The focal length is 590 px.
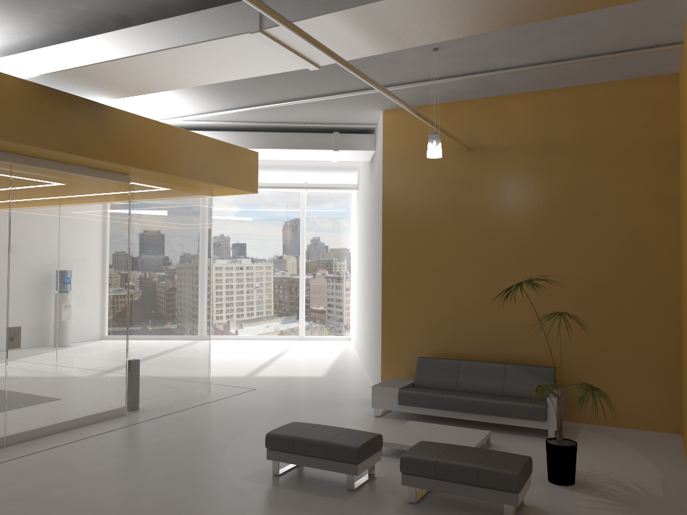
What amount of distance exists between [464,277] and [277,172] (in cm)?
772

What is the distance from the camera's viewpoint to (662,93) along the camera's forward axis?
24.7ft

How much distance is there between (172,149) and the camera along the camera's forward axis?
8232mm

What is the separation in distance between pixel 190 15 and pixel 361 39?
158 cm

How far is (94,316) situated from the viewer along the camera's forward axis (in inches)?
303

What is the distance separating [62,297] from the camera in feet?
23.8

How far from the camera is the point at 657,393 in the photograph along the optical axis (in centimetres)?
746

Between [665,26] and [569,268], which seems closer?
[665,26]

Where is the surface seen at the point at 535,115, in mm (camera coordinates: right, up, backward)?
(2649, 1972, -8229)

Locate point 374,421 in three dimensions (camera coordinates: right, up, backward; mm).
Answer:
(403, -2167, -7861)

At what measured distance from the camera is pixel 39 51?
20.9 ft

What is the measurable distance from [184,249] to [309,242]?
8237mm

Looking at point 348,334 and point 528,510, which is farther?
point 348,334

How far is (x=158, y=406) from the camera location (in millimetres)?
8619

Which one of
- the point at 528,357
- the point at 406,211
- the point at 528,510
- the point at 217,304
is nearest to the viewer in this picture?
the point at 528,510

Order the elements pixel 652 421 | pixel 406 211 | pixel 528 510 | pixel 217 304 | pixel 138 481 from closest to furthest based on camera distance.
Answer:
pixel 528 510 < pixel 138 481 < pixel 652 421 < pixel 406 211 < pixel 217 304

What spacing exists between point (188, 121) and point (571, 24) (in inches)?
249

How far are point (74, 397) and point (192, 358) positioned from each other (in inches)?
84.1

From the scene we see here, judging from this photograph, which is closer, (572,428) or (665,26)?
(665,26)

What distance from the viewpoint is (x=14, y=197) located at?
6.72 metres

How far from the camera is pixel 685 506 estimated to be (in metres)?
5.06

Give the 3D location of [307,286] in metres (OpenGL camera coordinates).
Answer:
(-1.04, -0.85, -17.23)

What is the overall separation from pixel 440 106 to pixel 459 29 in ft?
12.5
